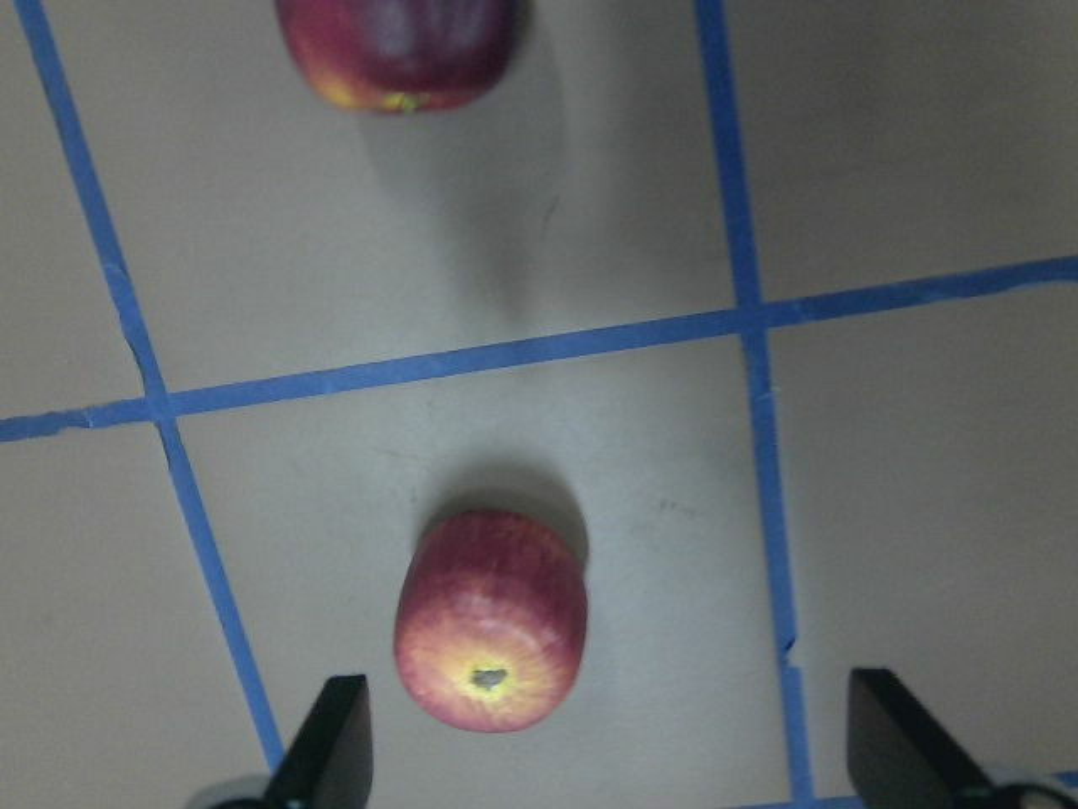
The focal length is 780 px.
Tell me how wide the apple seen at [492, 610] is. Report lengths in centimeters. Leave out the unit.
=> 6.8
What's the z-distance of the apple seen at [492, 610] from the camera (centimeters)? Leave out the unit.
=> 27.1
